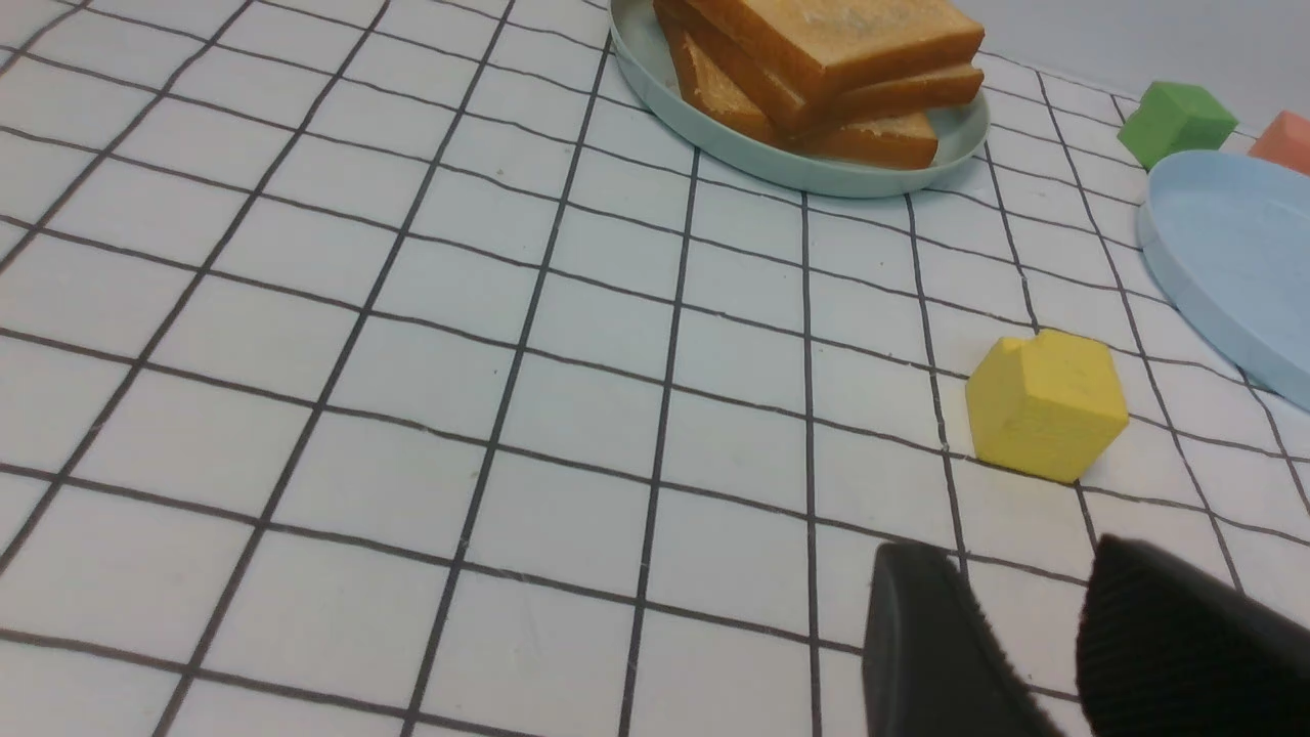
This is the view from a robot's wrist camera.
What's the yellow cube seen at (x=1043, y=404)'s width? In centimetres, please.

5.2 centimetres

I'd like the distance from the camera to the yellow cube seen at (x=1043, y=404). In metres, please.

0.284 metres

